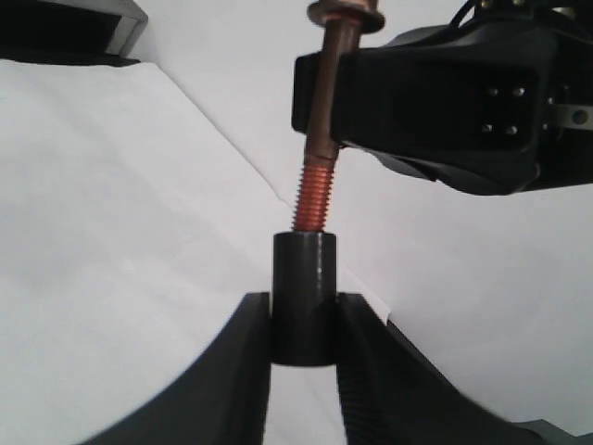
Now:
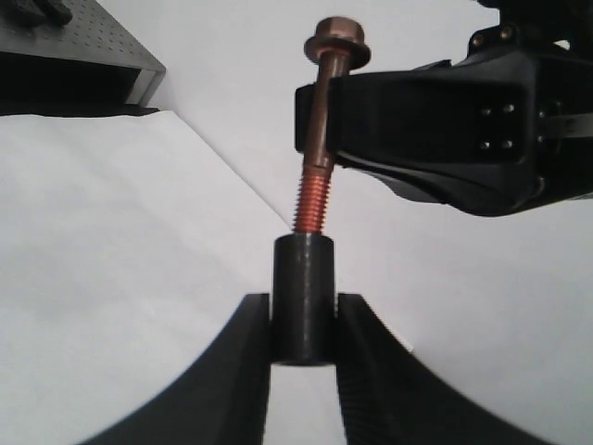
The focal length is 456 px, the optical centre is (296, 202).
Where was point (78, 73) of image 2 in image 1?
[54, 18]
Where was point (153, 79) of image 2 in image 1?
[134, 27]
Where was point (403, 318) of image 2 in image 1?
[381, 282]
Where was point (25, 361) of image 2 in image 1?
out of view
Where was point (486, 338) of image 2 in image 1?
[460, 304]
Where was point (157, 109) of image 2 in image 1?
[139, 61]
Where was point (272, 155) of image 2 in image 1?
[258, 114]
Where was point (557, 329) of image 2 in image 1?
[529, 297]
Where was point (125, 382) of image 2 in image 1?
[102, 339]
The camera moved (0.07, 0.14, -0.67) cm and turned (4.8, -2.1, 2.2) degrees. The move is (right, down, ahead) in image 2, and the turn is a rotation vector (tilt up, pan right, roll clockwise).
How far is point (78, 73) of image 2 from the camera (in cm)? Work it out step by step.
In image 1: (54, 18)
Lens distortion: small
Without the rotation = (54, 18) rotated by (-4.8, 2.1, -2.2) degrees = (76, 73)
Shift in x = 76 − 78 = -2 px, too small to triangulate
Depth ≈ 62.8 cm
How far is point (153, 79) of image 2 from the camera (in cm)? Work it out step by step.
In image 1: (134, 27)
Lens distortion: small
Without the rotation = (134, 27) rotated by (-4.8, 2.1, -2.2) degrees = (151, 77)
Shift in x = 151 − 153 = -2 px, too small to triangulate
Depth ≈ 76.9 cm
